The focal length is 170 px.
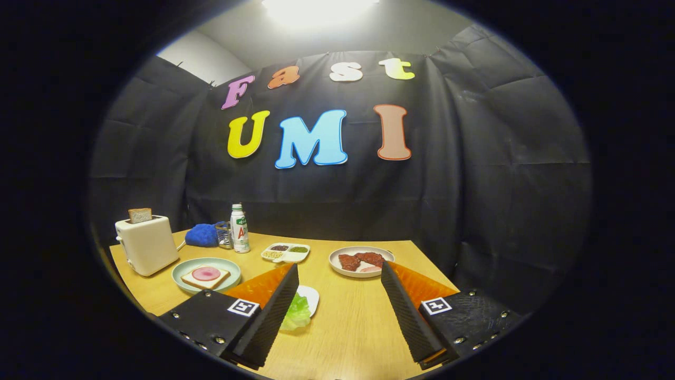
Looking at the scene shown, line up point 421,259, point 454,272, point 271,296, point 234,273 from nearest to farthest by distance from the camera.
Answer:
point 271,296 < point 234,273 < point 421,259 < point 454,272

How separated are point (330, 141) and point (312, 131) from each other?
0.366 feet

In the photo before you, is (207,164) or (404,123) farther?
(207,164)

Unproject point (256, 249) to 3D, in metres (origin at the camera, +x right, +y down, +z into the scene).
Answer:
(-0.344, 0.240, 0.599)

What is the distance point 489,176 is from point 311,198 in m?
0.777

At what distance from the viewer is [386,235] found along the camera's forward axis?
73.2 centimetres

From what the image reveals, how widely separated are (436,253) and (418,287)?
0.694 metres

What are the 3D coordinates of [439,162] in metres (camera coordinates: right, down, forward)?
(0.413, -0.171, 0.648)

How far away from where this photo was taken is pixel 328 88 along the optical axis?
29.07 inches

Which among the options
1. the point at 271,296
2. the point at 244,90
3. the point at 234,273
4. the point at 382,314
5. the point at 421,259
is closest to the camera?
the point at 271,296

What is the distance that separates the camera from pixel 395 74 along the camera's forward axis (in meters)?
0.686

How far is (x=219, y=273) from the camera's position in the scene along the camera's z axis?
0.329 metres

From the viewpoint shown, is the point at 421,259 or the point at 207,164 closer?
the point at 421,259

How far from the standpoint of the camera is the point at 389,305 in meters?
0.285

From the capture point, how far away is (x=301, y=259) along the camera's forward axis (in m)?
0.523

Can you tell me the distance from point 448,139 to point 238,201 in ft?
3.569

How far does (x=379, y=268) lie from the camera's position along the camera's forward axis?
450 mm

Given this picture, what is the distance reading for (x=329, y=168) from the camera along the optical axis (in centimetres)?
73.7

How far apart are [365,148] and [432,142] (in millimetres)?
309

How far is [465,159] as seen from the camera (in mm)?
587

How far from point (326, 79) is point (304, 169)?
1.978 feet

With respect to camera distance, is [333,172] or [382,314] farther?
[333,172]

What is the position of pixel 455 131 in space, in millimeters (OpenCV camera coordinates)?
(500, -331, 592)
